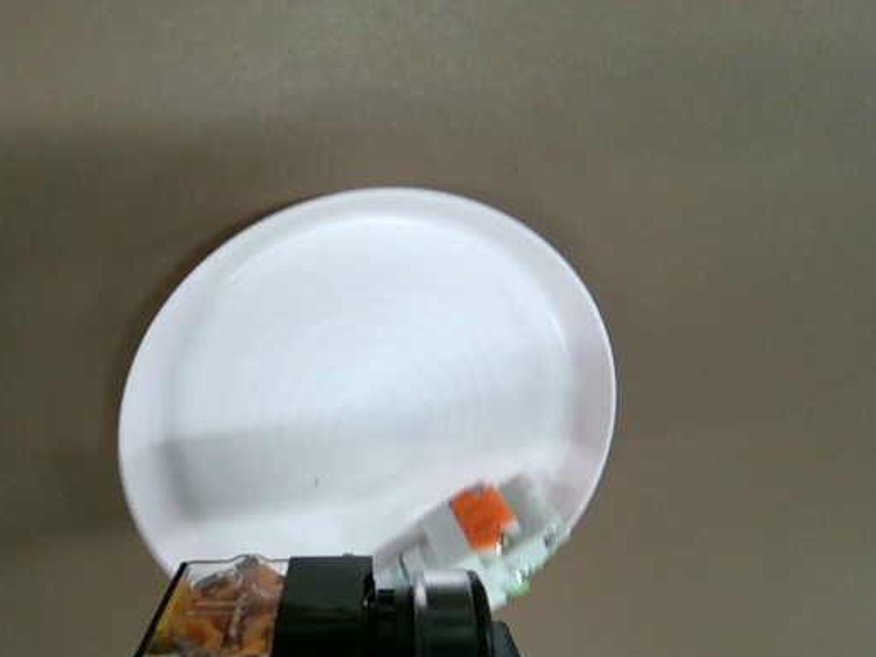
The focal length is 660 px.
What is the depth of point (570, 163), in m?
0.230
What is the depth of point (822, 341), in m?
0.284
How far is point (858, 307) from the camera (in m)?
0.280
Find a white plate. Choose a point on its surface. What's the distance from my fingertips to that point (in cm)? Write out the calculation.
Where the fingertips would meet: at (329, 647), depth ≈ 16.4 cm
White plate: at (382, 351), depth ≈ 24.2 cm
Ahead = object depth - fingertip depth = 24.2 - 16.4 = 7.8 cm
Right of the fingertips ≈ 1.4 cm
Down from the fingertips ≈ -8.1 cm
Straight-line distance = √(ahead² + right² + down²) = √(7.8² + 1.4² + (-8.1)²) = 11.3 cm
